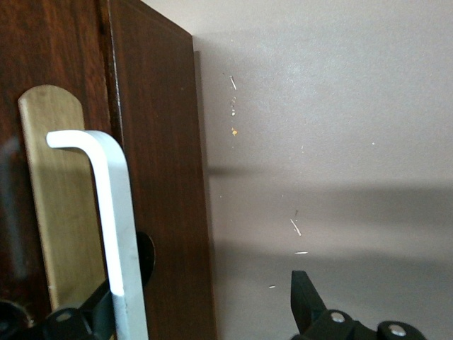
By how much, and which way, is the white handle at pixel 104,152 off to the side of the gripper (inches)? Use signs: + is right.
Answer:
-1.7
